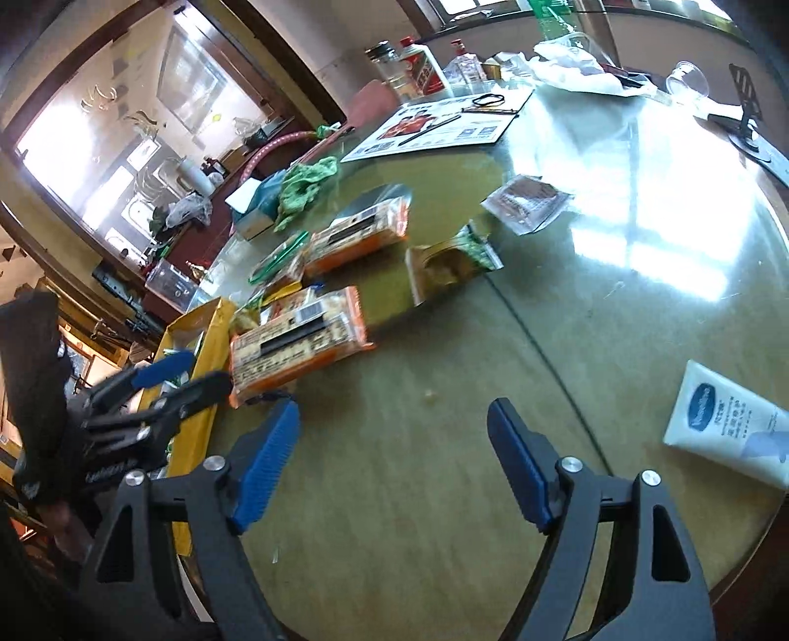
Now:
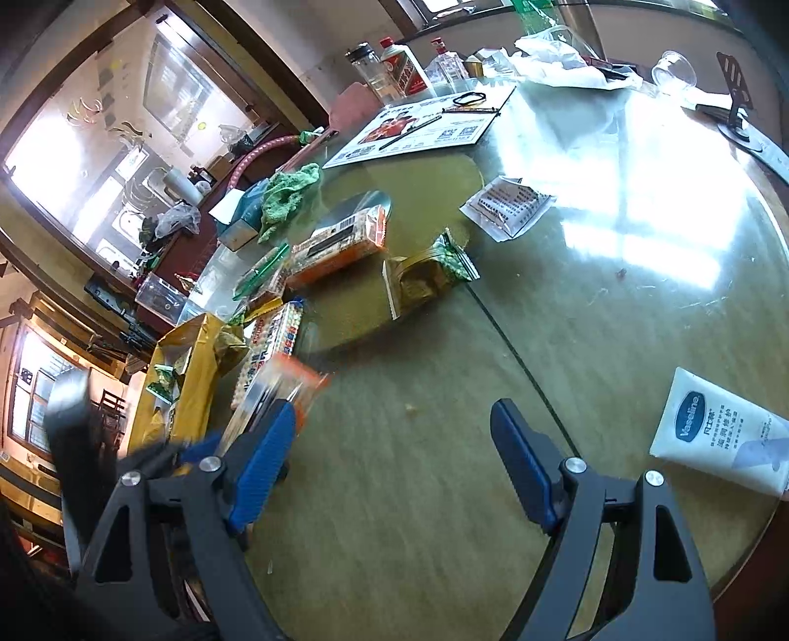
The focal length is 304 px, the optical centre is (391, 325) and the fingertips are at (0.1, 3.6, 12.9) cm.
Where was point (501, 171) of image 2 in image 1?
[520, 170]
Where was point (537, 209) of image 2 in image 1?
[557, 205]
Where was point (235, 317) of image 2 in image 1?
[252, 301]
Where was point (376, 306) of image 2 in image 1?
[398, 293]
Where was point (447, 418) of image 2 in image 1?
[468, 405]
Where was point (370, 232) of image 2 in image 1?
[392, 222]
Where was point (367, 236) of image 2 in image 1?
[389, 226]
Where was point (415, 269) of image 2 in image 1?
[440, 256]
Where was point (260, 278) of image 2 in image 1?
[278, 264]
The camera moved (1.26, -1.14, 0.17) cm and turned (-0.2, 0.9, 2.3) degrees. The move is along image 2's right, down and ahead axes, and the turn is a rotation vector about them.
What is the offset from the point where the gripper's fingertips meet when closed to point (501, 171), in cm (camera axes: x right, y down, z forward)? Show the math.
Same point in image 1: (520, 170)
Lens distortion: too large to triangulate
Depth by eye ≈ 26.0 cm
Right of the camera ≈ 10.9 cm
Down from the camera ≈ -15.3 cm
Offset = (right, down, depth) − fingertips = (10.9, -15.3, 26.0) − (0.1, 3.6, 12.9) = (10.8, -18.9, 13.1) cm
Is that point where the fingertips would close? no
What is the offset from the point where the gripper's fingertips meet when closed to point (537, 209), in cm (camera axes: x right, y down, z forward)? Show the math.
Same point in image 1: (557, 205)
Lens distortion: too large to triangulate
Depth by eye ≈ 19.7 cm
Right of the camera ≈ 10.9 cm
Down from the camera ≈ -8.7 cm
Offset = (right, down, depth) − fingertips = (10.9, -8.7, 19.7) − (0.1, 3.6, 12.9) = (10.8, -12.3, 6.8) cm
Is that point where the fingertips would close? no
